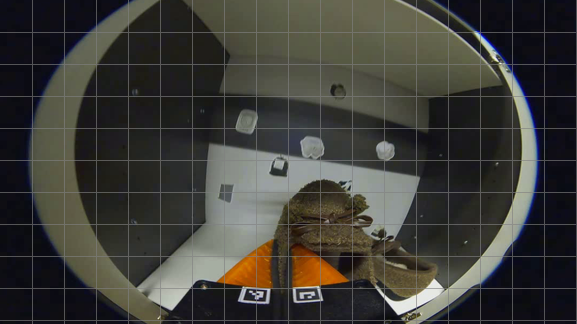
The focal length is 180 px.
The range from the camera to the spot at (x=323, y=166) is 321 millimetres.
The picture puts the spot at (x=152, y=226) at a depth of 158 millimetres.
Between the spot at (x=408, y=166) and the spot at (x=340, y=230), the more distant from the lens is the spot at (x=408, y=166).
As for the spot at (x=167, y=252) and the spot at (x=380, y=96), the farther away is the spot at (x=380, y=96).
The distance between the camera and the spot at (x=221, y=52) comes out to 242 millimetres.
